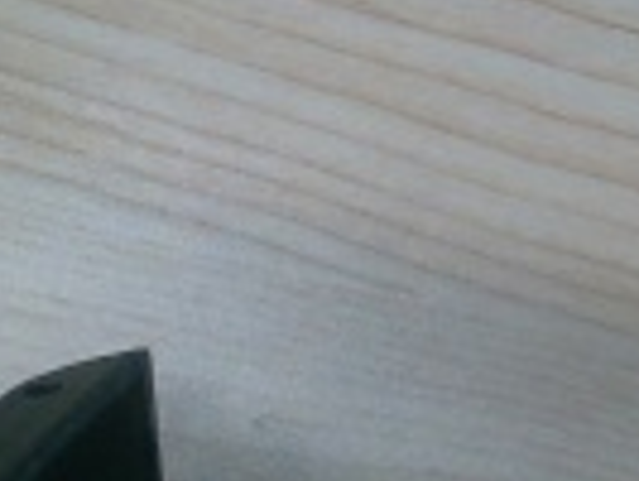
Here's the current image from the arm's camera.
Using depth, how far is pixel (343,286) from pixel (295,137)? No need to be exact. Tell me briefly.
About 2 cm apart.
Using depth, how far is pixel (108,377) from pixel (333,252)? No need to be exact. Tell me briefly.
About 4 cm apart.
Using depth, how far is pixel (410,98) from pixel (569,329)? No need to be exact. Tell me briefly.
About 4 cm apart.
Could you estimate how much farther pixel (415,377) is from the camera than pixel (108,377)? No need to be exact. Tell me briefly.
Around 3 cm, I think.
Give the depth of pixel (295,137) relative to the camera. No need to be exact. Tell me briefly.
13 cm.
